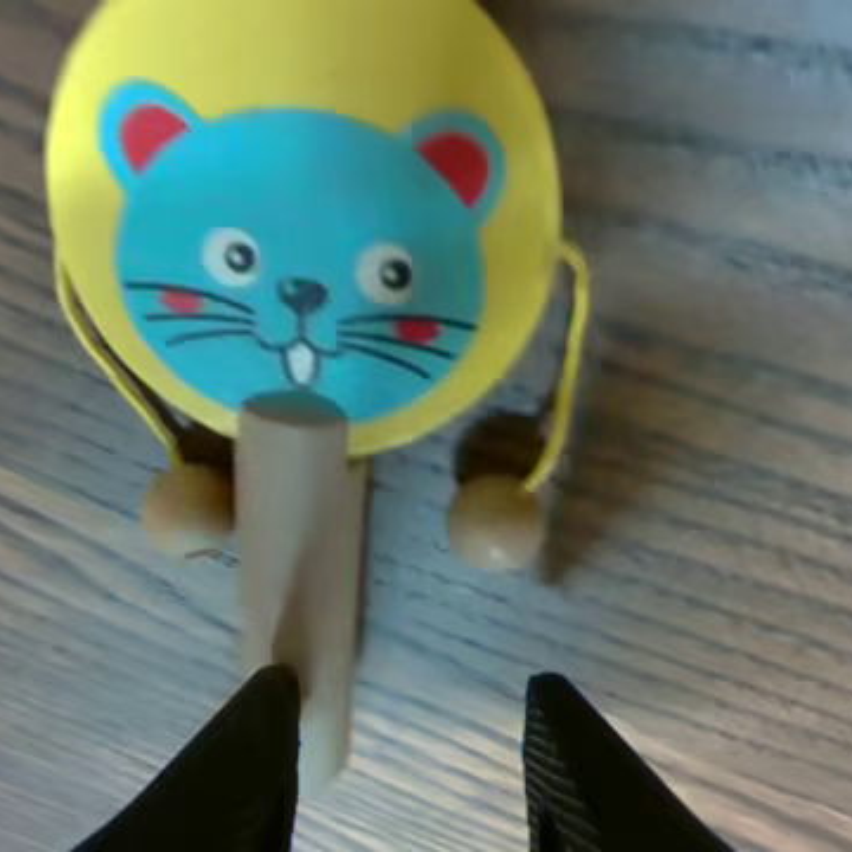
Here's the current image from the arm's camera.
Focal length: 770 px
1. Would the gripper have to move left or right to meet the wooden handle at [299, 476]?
left
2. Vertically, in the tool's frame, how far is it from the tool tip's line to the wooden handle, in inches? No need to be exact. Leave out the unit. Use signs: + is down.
-1
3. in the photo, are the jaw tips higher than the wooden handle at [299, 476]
no
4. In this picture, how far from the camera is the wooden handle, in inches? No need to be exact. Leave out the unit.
3
